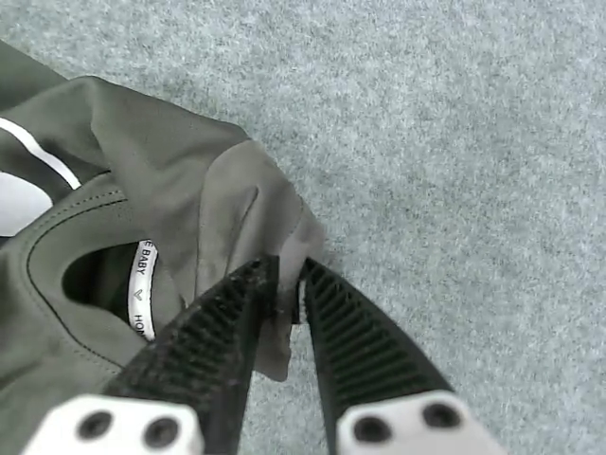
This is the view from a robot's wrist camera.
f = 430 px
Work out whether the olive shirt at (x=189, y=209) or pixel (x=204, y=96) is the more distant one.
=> pixel (x=204, y=96)
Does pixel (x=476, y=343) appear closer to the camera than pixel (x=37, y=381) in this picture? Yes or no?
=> no
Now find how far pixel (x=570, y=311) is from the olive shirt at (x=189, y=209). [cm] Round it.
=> 23
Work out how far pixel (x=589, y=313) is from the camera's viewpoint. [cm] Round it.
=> 26
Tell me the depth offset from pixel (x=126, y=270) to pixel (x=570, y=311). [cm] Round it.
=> 6
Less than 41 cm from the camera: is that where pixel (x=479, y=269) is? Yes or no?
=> yes
